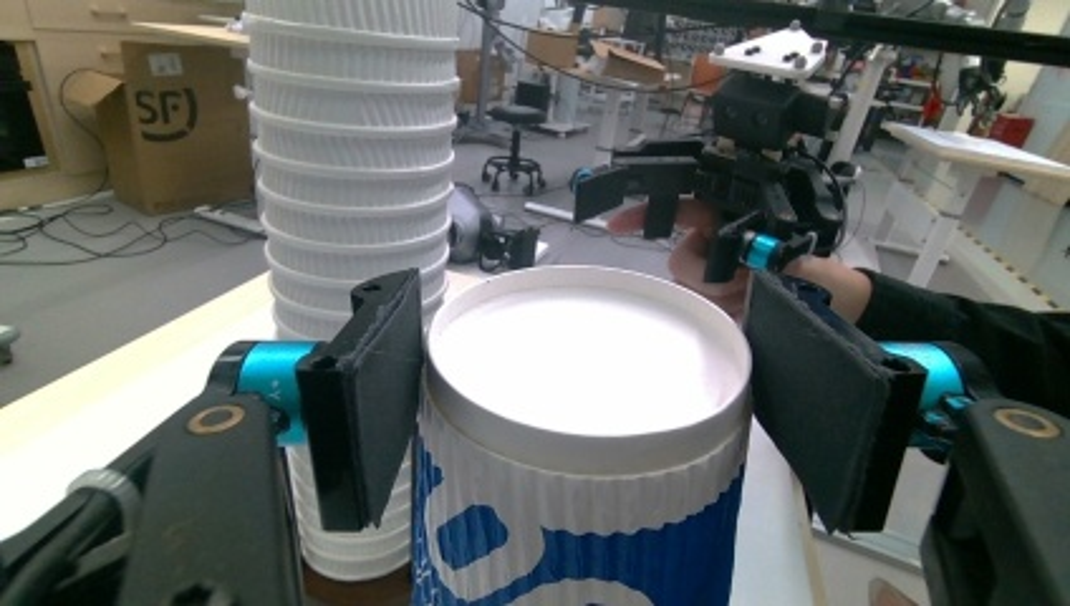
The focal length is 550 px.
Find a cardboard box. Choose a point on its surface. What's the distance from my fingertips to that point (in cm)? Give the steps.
Where the fingertips would meet: at (581, 338), depth ≈ 11.4 cm
Cardboard box: at (172, 119), depth ≈ 221.1 cm
Ahead = object depth − fingertip depth = 221.1 − 11.4 = 209.7 cm
Right of the fingertips ≈ -148.4 cm
Down from the fingertips ≈ -75.1 cm
Total distance = √(ahead² + right² + down²) = √(209.7² + (-148.4)² + (-75.1)²) = 267.7 cm
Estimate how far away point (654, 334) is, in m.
0.094
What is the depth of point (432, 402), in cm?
8.9
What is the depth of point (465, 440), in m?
0.081
